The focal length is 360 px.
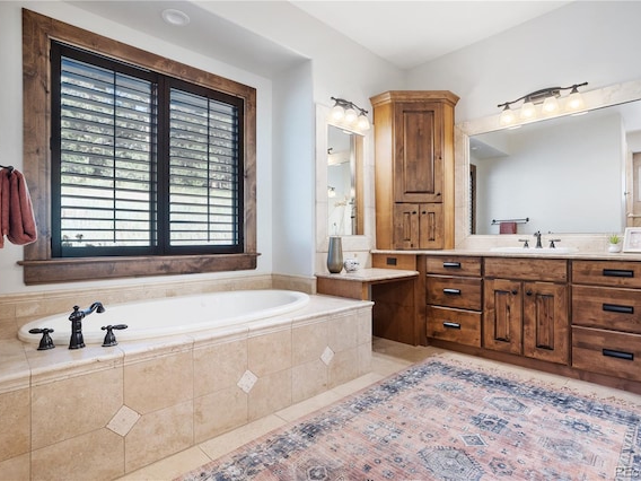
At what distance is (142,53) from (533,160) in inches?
131

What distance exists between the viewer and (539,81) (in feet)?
10.3

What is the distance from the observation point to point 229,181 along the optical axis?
325cm

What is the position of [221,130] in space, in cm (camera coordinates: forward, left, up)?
(319, 87, 97)

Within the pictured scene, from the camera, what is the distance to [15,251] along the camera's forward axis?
221cm

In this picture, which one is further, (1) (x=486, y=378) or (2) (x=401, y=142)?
(2) (x=401, y=142)

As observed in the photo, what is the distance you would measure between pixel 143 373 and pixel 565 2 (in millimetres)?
4032

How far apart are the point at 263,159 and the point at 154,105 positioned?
1.03 metres

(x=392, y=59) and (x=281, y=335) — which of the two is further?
(x=392, y=59)

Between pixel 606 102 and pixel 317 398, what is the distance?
310 cm

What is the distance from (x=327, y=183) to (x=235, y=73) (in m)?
1.28

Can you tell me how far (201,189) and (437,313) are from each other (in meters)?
2.32

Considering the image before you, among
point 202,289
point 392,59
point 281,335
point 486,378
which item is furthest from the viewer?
point 392,59

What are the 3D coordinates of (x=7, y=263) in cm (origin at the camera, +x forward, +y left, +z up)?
(219, 188, -14)

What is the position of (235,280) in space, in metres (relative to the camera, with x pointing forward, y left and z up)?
(3.21, 0.75, -0.36)

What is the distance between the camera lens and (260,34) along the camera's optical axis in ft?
9.00

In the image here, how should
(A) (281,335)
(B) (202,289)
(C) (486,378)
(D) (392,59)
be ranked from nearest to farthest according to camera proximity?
1. (A) (281,335)
2. (C) (486,378)
3. (B) (202,289)
4. (D) (392,59)

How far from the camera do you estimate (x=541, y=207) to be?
313 centimetres

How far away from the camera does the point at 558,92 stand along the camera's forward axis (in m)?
2.99

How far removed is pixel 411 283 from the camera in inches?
132

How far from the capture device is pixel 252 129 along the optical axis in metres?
3.35

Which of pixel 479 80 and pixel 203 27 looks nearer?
pixel 203 27

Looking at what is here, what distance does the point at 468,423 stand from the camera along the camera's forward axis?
189cm
